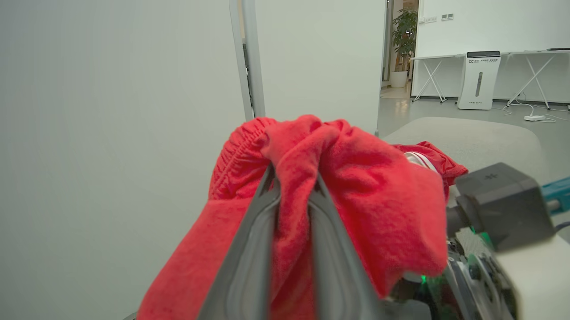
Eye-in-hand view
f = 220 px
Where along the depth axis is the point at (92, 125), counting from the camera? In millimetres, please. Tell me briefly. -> Depth: 445 mm.
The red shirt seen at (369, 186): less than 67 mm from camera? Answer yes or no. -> No.
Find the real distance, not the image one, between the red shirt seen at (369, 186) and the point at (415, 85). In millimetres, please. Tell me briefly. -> They're about 4412 mm apart.
